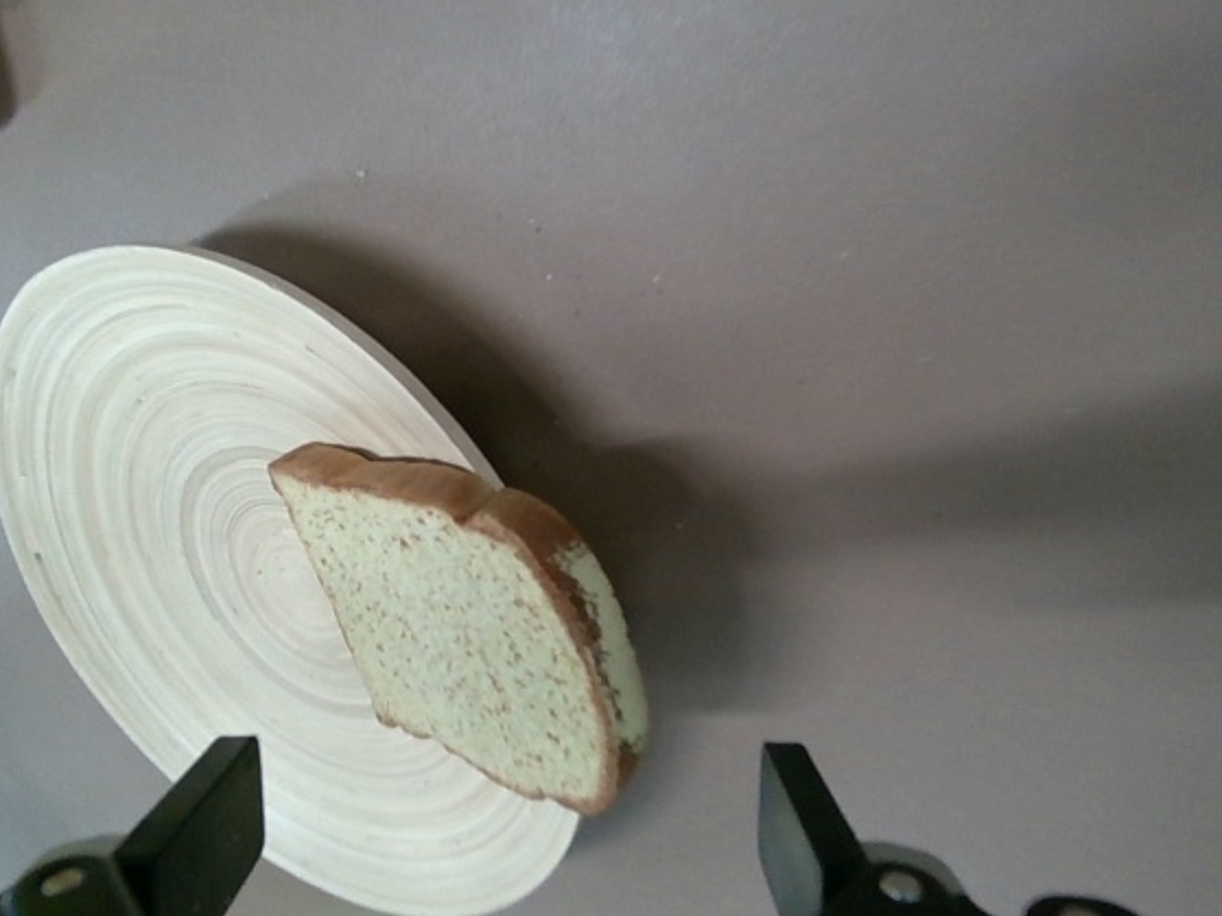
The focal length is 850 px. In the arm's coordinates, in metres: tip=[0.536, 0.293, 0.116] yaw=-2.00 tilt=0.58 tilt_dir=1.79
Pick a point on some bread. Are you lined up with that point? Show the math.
Bread: pixel (471, 624)
Where the gripper would land: (715, 492)
Offset right in the image ≈ -0.055 m
Offset up in the image ≈ -0.031 m
Image right, in the arm's axes = (cos(yaw), sin(yaw)) = (cos(-2.00), sin(-2.00)) = (-0.416, -0.909)
Image up, in the arm's axes = (-sin(yaw), cos(yaw)) = (0.909, -0.416)
Move = offset right × image right + offset up × image up = -0.055 × (-0.416, -0.909) + (-0.031) × (0.909, -0.416) = (-0.005, 0.063) m
New position = tip + move = (0.536, 0.293) + (-0.005, 0.063) = (0.531, 0.356) m
Length of the move = √((-0.005)² + 0.063²) = 0.063 m
Lined up (within 0.02 m)? 0.063 ≥ 0.02, so no
